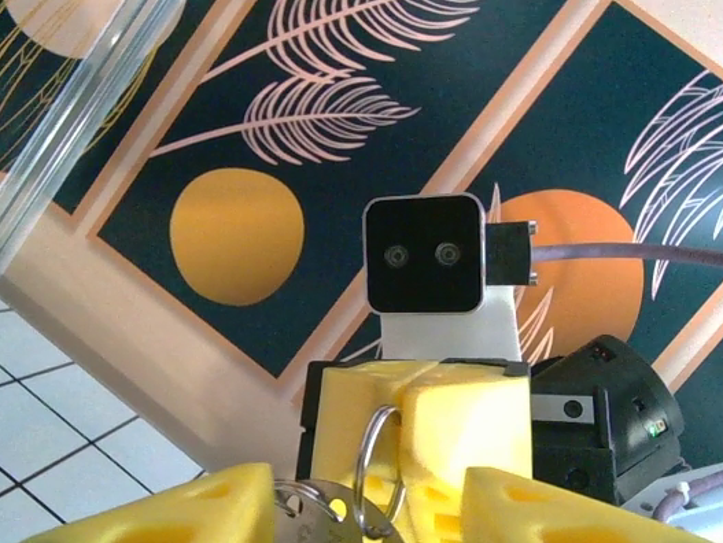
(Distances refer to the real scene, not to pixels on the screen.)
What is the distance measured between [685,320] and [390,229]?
0.592 meters

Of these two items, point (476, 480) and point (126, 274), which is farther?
point (126, 274)

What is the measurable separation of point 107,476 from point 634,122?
27.10 inches

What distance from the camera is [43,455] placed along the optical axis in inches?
18.79

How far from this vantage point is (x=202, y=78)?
69.6 cm

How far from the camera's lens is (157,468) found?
1.857 ft

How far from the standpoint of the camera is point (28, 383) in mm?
547

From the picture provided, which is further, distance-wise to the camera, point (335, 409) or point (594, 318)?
point (594, 318)

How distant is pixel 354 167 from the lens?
2.231 ft

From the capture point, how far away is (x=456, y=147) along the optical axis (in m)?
0.666

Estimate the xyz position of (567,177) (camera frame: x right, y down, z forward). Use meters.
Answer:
(0.246, -0.112, 0.653)

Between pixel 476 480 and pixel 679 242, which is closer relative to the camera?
pixel 476 480

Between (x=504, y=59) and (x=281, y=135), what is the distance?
0.932 feet

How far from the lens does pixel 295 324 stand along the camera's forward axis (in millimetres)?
695

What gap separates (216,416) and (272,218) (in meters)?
0.271

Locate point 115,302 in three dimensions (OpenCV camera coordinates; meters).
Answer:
(-0.327, 0.041, 0.718)

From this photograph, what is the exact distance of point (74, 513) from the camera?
0.449m
